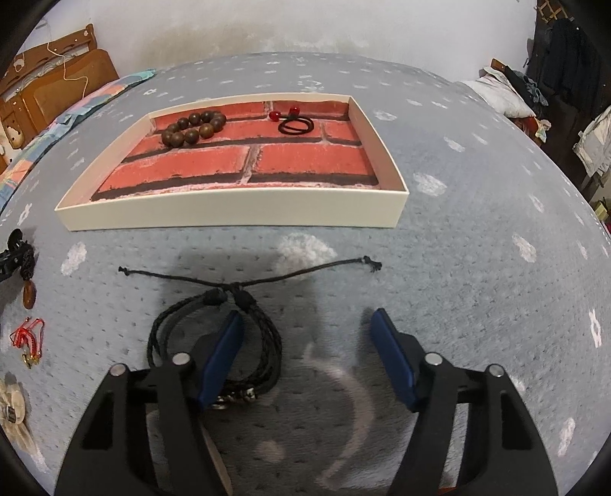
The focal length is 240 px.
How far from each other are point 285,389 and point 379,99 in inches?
19.80

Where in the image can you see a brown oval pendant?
(29, 294)

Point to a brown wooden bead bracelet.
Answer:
[193,128]

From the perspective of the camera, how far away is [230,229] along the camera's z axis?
0.529 feet

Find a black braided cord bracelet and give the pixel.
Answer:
(273,348)

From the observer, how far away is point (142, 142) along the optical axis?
270 mm

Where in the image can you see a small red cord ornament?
(29, 338)

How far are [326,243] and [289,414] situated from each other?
106mm

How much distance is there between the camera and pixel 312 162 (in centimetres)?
21.8

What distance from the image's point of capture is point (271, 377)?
9.7 centimetres

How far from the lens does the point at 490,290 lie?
131 mm

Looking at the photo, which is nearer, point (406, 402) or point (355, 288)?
point (406, 402)

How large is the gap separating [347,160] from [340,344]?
179 millimetres

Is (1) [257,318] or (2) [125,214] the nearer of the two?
(1) [257,318]

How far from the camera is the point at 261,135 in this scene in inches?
10.12

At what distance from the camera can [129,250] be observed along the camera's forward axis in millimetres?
147

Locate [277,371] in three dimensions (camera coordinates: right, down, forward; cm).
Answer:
(-1.3, 5.7, 10.0)

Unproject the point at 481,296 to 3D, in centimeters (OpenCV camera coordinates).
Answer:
(12.3, 3.2, 12.9)

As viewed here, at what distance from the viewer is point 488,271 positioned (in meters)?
0.142

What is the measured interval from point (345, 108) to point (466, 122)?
1.126 ft

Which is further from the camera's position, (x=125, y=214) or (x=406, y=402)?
(x=125, y=214)
